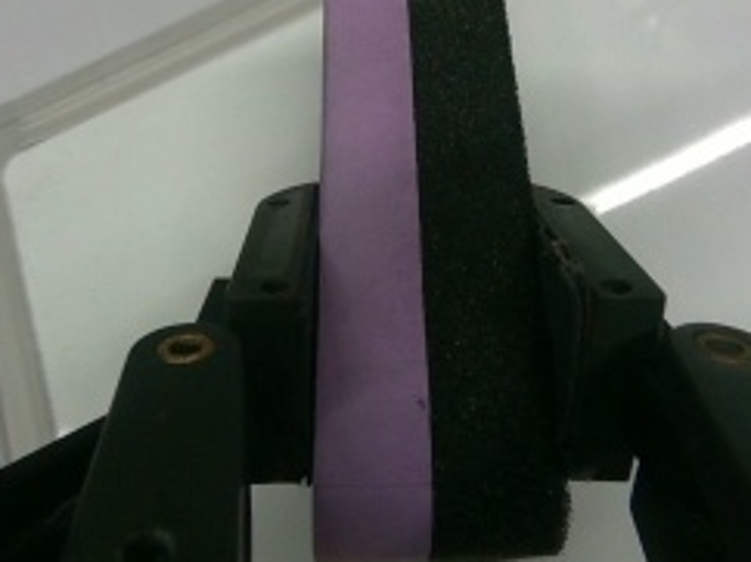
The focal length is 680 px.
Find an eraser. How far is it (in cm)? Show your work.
Position in the image: (377, 76)
Endpoints: (321, 223), (535, 223)
Size in the image = 535 - 321 = 214 px
Actual size ≈ 2.6 cm
Distance = focal length · actual size / size in the image = 680 · 2.6 / 214 = 8.3 cm
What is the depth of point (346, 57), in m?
0.088
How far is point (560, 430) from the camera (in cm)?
7.3
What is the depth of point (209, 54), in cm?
18.1
